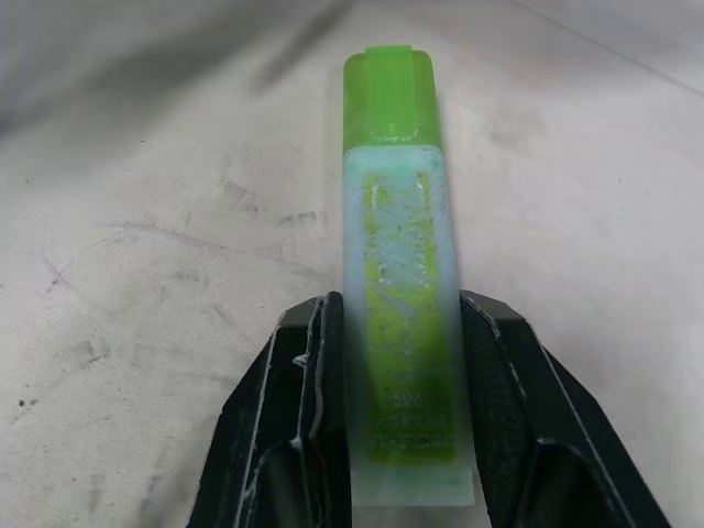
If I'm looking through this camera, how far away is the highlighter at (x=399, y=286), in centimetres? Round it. 9
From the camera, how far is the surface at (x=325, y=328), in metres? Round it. 0.08
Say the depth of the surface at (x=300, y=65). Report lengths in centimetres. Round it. 13
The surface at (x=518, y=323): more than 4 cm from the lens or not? yes
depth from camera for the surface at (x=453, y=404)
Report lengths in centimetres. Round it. 8
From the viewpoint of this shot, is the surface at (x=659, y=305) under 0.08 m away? no
